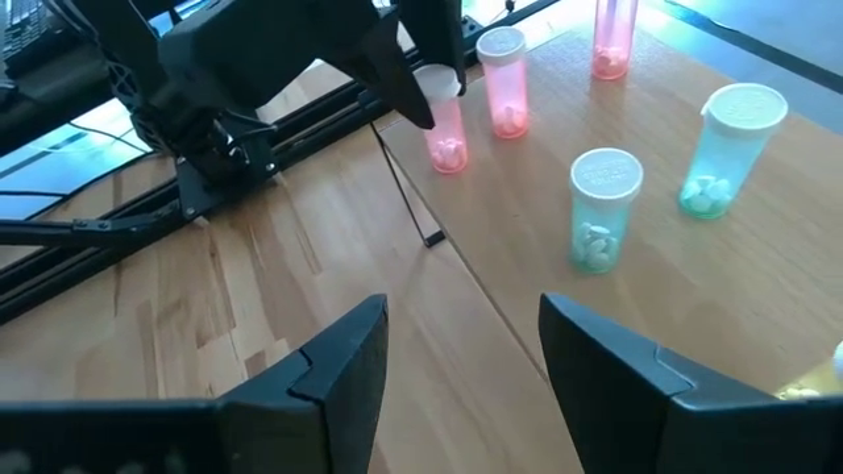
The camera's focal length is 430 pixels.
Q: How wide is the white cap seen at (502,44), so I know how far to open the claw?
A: 2.5 cm.
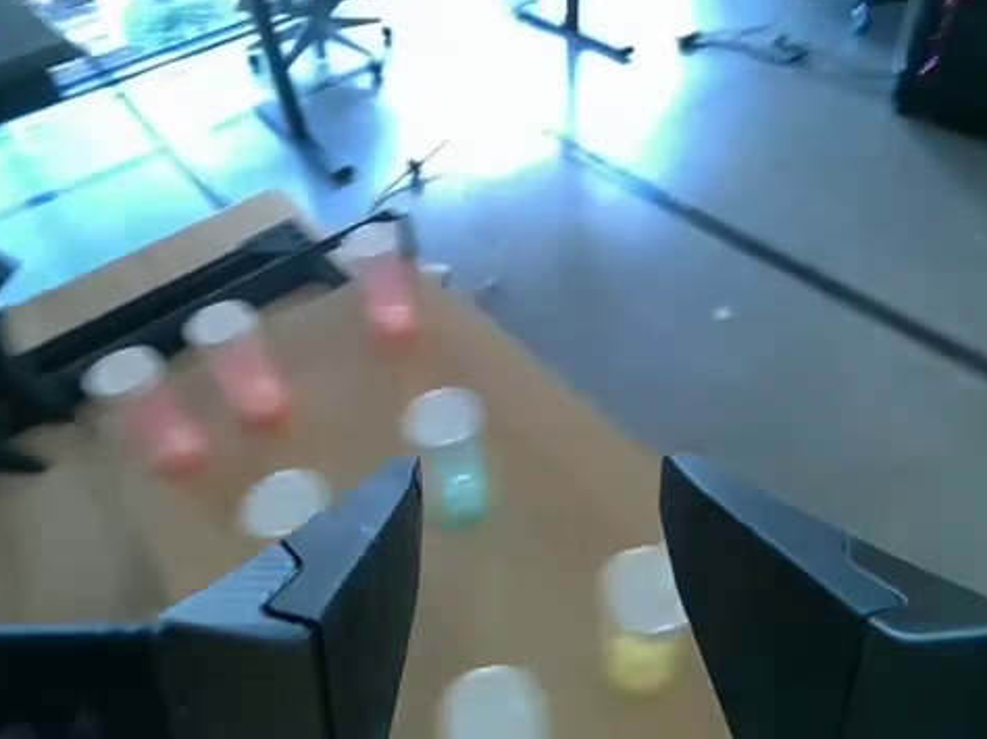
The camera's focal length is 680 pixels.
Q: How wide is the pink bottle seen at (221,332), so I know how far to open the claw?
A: 2.9 cm.
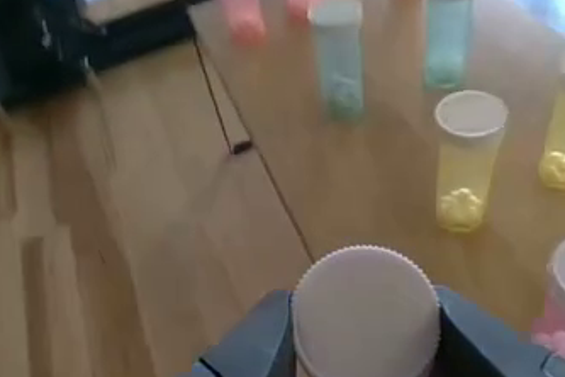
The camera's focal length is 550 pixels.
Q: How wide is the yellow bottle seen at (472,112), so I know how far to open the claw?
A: 2.2 cm.
